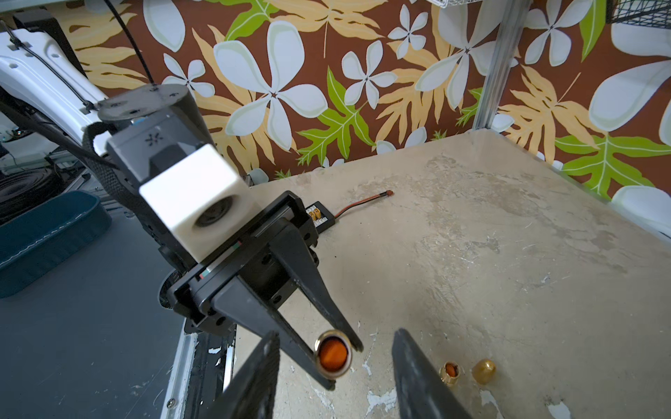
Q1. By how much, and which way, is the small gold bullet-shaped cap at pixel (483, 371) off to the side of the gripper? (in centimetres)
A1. 17.3 centimeters to the right

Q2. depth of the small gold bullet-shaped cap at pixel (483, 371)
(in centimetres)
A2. 27.4 centimeters

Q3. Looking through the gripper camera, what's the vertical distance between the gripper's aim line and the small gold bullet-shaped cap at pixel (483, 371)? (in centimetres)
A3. 19.3 centimeters down

